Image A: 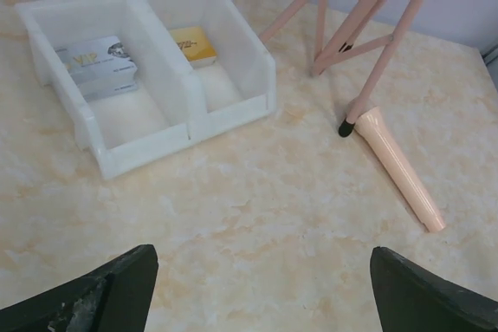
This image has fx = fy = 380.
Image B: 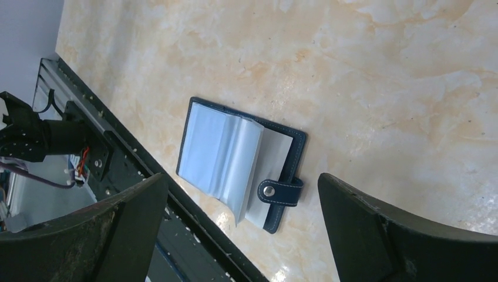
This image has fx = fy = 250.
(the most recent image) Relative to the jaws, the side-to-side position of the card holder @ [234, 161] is 1.0 cm to the left.
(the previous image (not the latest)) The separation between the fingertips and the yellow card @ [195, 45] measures 43.3 cm.
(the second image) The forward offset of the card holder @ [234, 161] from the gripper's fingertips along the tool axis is 7.3 cm.
